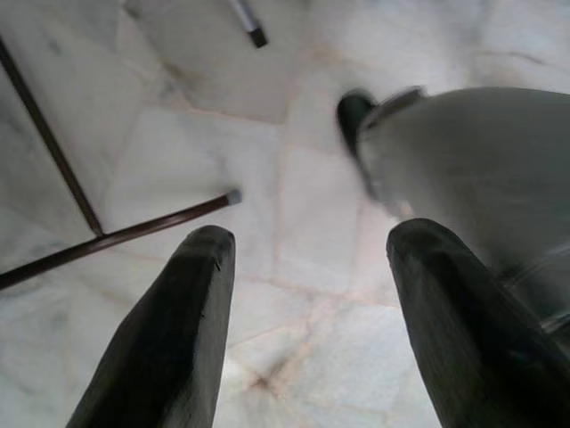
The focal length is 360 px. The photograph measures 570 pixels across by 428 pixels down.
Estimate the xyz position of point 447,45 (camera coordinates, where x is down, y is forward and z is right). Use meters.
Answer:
(-0.261, 0.565, 0.246)

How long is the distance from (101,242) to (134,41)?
1.109ft

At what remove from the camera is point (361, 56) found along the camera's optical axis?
578mm

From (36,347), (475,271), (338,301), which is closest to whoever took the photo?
(475,271)

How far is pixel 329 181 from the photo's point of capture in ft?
2.058

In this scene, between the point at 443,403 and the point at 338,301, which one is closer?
the point at 443,403

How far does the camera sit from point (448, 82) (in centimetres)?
57.7

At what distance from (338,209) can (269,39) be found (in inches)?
11.95

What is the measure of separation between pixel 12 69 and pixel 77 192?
0.619 ft

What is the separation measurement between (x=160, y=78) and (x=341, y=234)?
1.354ft

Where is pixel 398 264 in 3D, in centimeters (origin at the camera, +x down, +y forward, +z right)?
(1.3, 9.4, 2.8)

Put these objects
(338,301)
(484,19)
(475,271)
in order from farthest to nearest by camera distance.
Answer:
(338,301), (484,19), (475,271)

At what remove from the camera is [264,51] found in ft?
1.927

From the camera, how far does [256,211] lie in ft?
2.137

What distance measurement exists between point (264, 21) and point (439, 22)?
272mm

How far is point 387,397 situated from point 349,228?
0.355 m

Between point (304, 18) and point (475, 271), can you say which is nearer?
point (475, 271)

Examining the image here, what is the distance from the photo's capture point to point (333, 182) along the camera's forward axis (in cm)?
62.7

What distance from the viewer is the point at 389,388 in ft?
2.326

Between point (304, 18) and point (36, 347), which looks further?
point (36, 347)

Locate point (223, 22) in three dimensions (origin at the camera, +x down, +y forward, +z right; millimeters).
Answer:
(-307, 583, -107)

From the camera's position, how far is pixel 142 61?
2.003ft

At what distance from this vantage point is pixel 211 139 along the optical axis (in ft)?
2.060
